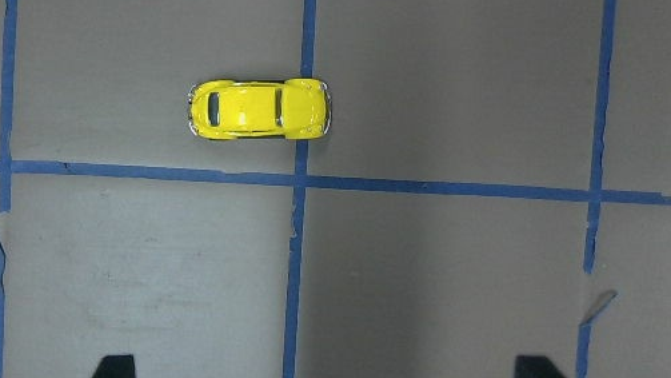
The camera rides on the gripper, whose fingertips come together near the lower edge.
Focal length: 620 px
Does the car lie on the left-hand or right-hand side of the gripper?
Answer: left
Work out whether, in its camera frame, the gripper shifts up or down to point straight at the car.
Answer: up
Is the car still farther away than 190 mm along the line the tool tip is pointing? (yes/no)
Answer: yes
